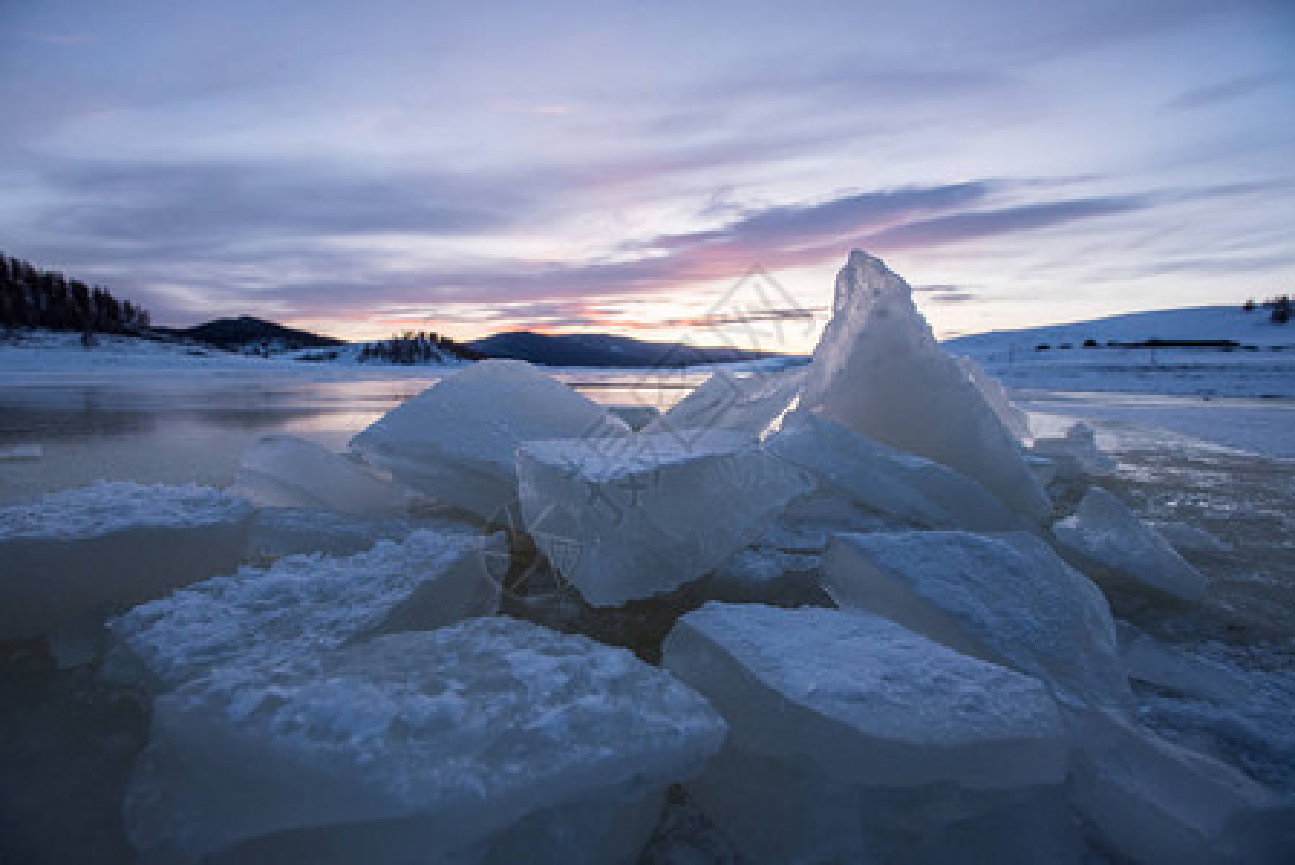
distance camera to the broken ice block seen at (866, 699) (millimetres): 893
